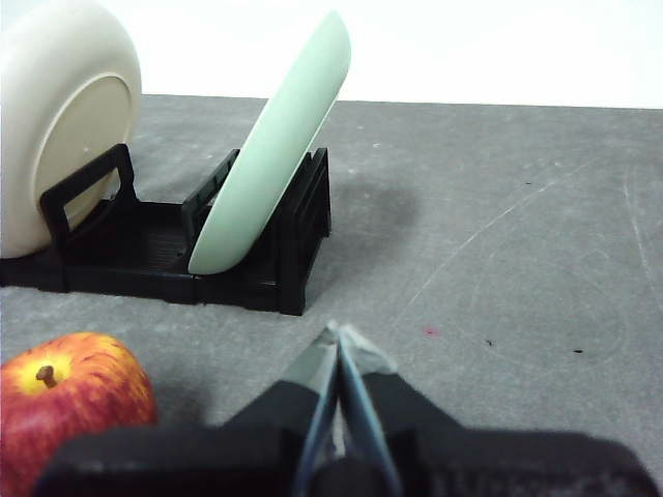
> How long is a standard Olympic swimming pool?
50 metres
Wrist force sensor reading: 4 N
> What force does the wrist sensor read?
The wrist sensor reads 4 N.
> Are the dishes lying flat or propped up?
Propped up on edge
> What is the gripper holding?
Nothing
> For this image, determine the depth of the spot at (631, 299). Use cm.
33.0 cm
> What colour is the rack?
The rack is black.
